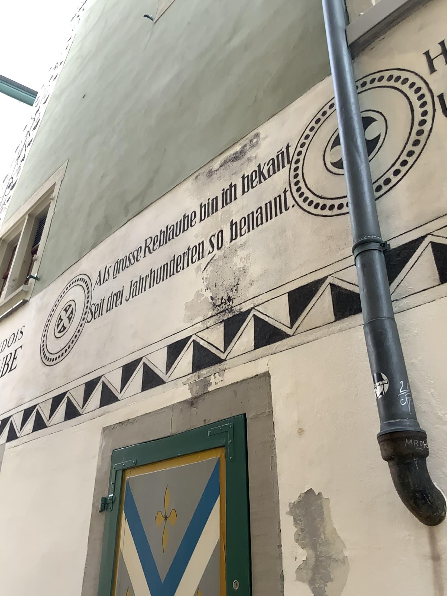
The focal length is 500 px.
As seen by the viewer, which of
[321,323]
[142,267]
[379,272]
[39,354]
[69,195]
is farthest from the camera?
[69,195]

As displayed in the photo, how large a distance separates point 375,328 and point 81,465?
195cm

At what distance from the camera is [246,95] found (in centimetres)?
298

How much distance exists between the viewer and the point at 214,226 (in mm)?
2705

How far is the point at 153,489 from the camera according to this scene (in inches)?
89.4

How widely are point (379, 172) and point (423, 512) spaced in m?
1.24

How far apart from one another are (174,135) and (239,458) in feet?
7.90

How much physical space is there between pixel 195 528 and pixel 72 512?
1003 mm

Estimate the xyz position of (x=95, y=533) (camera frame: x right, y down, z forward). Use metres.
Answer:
(-0.63, 1.20, 2.46)

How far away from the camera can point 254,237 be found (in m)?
2.42

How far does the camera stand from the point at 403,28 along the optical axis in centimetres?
217

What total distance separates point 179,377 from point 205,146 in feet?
4.90

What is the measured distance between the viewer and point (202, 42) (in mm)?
3920

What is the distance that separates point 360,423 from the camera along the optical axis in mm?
1642

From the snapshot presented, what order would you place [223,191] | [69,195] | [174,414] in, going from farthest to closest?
1. [69,195]
2. [223,191]
3. [174,414]

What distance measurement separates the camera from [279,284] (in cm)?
216

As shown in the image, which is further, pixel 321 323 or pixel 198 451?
pixel 198 451

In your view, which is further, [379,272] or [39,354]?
[39,354]

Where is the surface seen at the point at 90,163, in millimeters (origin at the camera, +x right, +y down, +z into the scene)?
(-1305, -1277, 4922)

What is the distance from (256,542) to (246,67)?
2669mm

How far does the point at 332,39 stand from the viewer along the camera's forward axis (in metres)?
2.32

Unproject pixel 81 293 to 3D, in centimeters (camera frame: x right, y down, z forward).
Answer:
(-103, 1, 362)

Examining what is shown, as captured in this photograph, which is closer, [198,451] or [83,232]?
[198,451]
